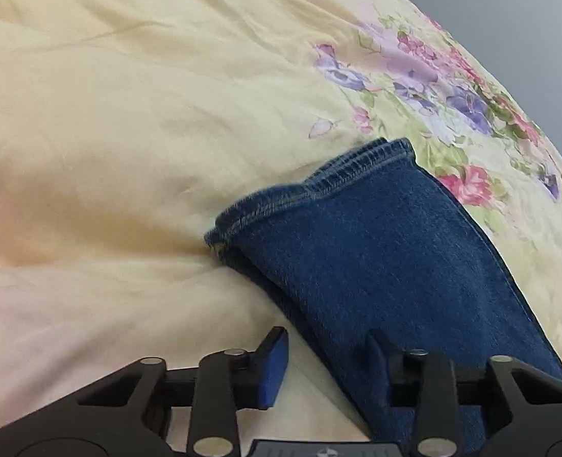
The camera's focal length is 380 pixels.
I'd like the distance from the camera to the grey wall seen at (554, 7).
Answer: approx. 1222 mm
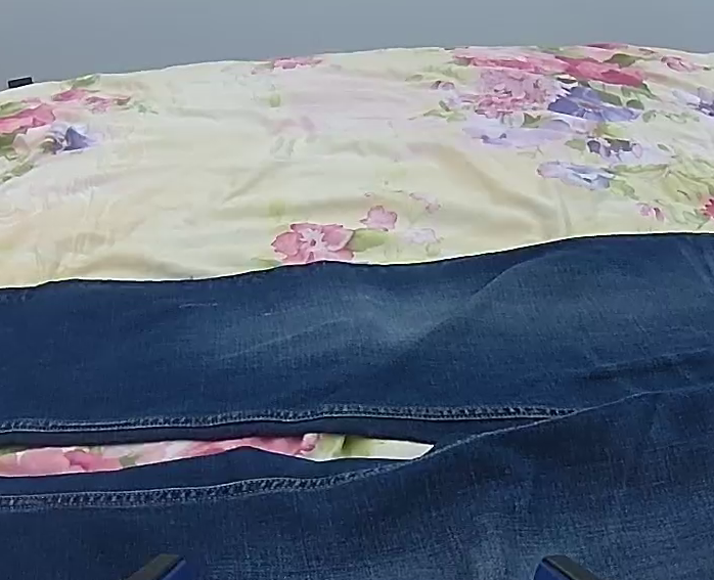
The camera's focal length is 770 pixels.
I'd like the distance from the camera to the spot at (216, 335).
Answer: approx. 536 mm
